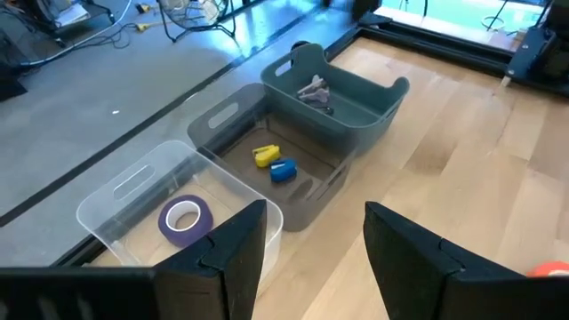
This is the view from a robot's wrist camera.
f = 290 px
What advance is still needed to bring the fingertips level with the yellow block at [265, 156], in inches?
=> 11.9 in.
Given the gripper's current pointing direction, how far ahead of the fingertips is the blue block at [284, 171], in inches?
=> 11.0 in.
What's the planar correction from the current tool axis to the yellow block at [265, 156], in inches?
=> Left: 1.7 in and down: 3.1 in.
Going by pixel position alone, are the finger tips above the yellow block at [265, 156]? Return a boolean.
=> False.
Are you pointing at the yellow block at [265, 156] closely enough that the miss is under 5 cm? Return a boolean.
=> False
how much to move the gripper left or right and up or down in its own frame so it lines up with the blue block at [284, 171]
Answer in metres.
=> Left: 0.016 m and down: 0.093 m.
